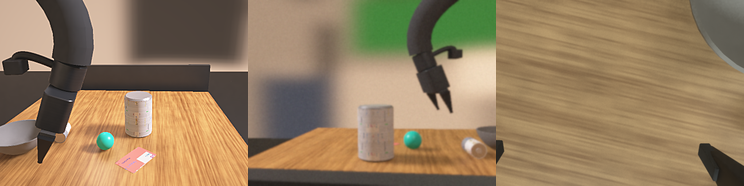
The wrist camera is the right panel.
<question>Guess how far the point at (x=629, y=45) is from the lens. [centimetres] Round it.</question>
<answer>around 22 cm</answer>
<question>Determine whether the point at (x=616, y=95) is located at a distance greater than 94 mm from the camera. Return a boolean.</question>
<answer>true</answer>
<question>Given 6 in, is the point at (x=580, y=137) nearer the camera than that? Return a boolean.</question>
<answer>false</answer>
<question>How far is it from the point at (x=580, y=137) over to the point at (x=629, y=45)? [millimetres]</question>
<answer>around 89 mm</answer>
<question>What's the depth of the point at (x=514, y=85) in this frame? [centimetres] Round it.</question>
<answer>around 21 cm</answer>
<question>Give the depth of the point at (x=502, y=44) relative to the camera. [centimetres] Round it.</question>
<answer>around 21 cm</answer>
